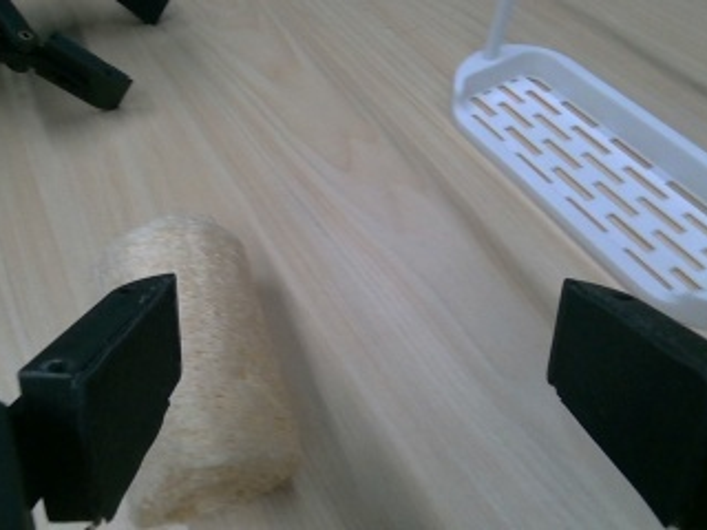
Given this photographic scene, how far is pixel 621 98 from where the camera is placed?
0.761 feet

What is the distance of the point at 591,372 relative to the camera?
0.087 m

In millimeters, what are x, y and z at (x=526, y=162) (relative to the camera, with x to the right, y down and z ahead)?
(79, -47, 227)

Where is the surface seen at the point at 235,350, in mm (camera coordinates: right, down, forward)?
(-32, 23, 129)

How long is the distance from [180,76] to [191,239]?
6.50 inches

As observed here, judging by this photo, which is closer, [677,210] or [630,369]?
[630,369]

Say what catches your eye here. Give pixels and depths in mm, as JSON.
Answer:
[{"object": "roll", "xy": [237, 365], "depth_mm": 127}]

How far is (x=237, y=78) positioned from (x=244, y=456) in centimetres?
21.6

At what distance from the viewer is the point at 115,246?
0.143 meters

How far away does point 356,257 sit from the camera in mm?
198

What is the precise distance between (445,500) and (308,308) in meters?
0.080

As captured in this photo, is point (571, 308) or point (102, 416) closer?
point (102, 416)

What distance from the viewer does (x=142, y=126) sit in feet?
0.792

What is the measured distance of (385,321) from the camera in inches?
7.20

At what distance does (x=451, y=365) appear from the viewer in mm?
174

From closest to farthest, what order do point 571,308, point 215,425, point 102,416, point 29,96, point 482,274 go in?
1. point 102,416
2. point 571,308
3. point 215,425
4. point 482,274
5. point 29,96

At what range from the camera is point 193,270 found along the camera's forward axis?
137mm

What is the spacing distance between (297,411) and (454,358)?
2.31 inches
